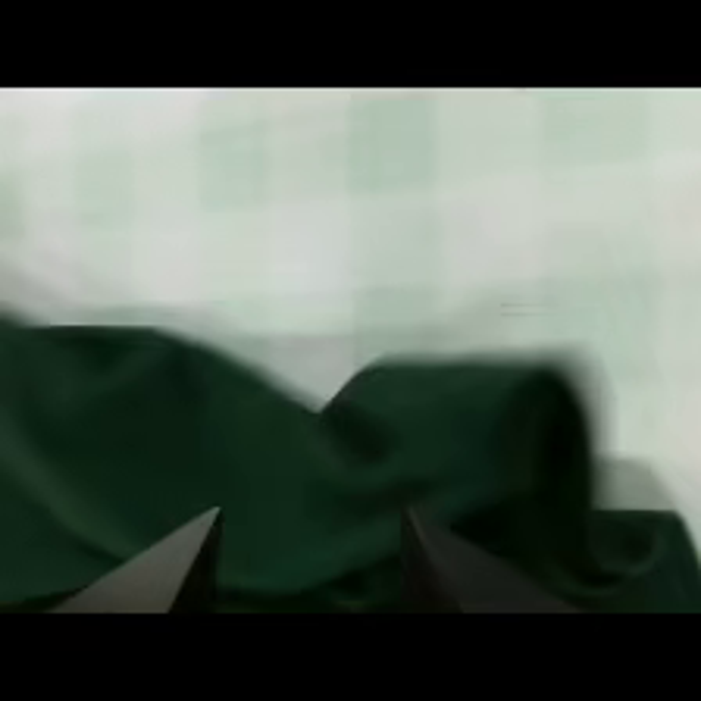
How far is it from the spot at pixel (514, 352) over to the spot at pixel (661, 301)? Answer in cm.

5.3 cm

how far away is the spot at pixel (280, 111) from the camera in this shot
Answer in cm.

32.4 cm

Please report the distance between the lens and the spot at pixel (377, 273). Answer in cm.

30.3 cm

From the camera's point of view, is the spot at pixel (690, 464) or the spot at pixel (51, 148) farther away?

The spot at pixel (51, 148)

